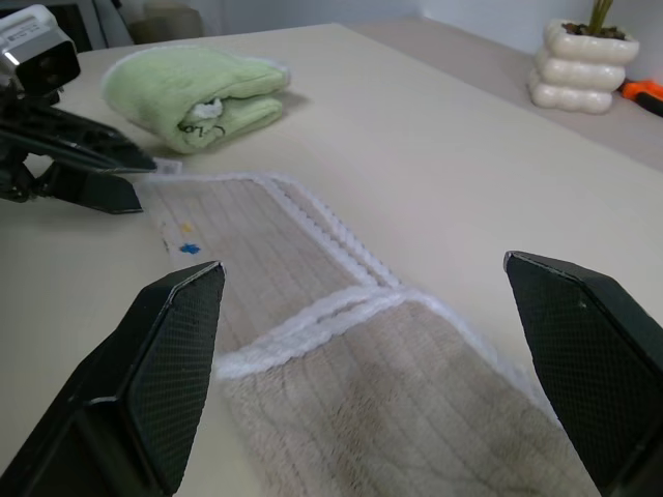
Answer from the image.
Operator: How far is the spot at (x=369, y=380) from me, looking through this camera?
a. 9.1 centimetres b. 19.5 centimetres
Robot: b
Operator: Find the distance between the spot at (x=421, y=435) and the spot at (x=369, y=380).
a. 6.3 centimetres b. 3.3 centimetres c. 12.0 centimetres
Robot: b
Operator: distance camera the spot at (x=421, y=435)
a. 4.5 centimetres b. 2.3 centimetres c. 17.5 centimetres d. 8.9 centimetres
Robot: c
Operator: Does the spot at (x=336, y=447) appear deeper in the image than the spot at (x=194, y=302)?
a. Yes b. No
Robot: a
Operator: What's the spatial distance between the spot at (x=172, y=319) and the spot at (x=382, y=397)?
a. 14.1 centimetres b. 27.1 centimetres c. 7.4 centimetres d. 52.0 centimetres
Robot: a
Operator: Tell me the depth offset from the spot at (x=172, y=319) to the spot at (x=82, y=191).
a. 20.5 centimetres b. 42.8 centimetres c. 9.8 centimetres
Robot: a
